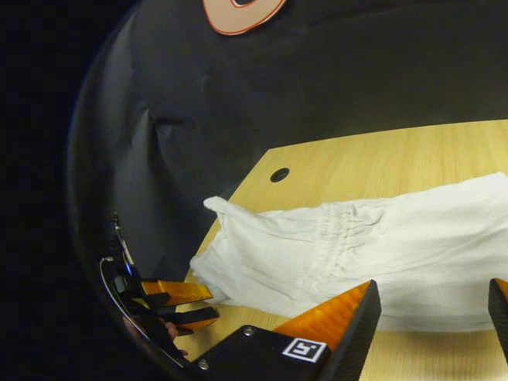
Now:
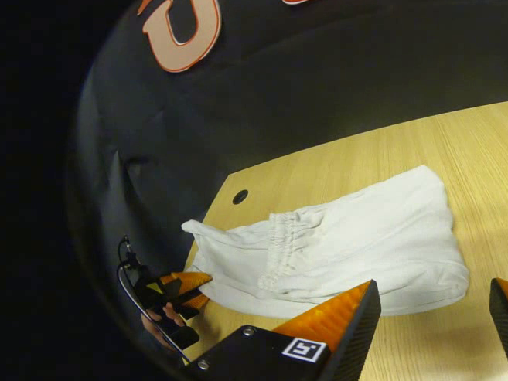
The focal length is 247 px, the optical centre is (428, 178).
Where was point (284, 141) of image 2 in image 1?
[339, 125]
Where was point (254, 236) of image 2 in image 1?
[293, 225]
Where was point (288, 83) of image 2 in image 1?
[356, 62]
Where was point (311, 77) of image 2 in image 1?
[383, 60]
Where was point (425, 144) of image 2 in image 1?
[494, 149]
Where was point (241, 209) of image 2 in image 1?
[279, 188]
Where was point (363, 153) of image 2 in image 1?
[425, 149]
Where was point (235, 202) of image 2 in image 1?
[273, 179]
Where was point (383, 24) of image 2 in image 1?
[473, 16]
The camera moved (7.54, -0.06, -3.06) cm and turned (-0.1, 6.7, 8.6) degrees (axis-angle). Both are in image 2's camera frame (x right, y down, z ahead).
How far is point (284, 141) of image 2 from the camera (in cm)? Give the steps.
In image 1: (339, 125)
Lens distortion: too large to triangulate
Depth by eye: about 57.4 cm
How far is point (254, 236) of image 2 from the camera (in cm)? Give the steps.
In image 1: (293, 225)
Lens distortion: too large to triangulate
Depth by eye: about 39.9 cm
